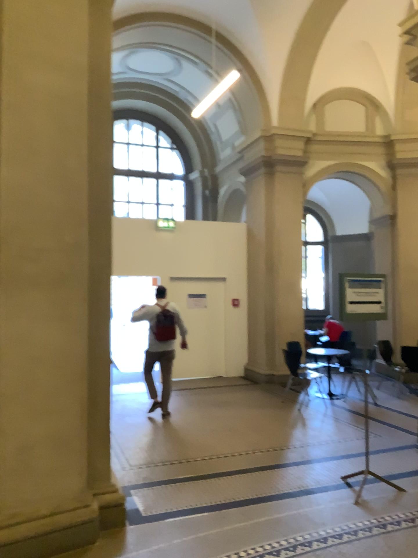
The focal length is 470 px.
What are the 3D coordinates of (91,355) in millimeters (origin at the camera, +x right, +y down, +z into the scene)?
(-836, 590, 3348)

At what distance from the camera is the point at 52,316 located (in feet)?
10.2

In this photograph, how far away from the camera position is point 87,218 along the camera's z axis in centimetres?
335

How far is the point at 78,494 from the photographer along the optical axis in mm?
3148

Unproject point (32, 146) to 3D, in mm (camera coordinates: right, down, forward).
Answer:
(-1152, -832, 3068)

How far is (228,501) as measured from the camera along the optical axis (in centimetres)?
364

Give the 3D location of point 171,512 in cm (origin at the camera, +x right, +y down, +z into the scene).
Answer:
(-27, 178, 348)

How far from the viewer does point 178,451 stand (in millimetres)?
4734

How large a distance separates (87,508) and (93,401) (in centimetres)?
70

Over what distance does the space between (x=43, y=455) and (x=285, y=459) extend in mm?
2382

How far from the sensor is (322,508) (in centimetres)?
352

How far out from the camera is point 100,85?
11.4 feet

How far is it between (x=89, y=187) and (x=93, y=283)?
0.69 meters

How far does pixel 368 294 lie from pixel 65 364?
2.59 meters

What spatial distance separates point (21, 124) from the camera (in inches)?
119

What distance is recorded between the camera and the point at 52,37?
3.17 m

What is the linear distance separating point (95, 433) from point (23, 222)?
1.56m

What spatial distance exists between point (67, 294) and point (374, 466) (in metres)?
3.15
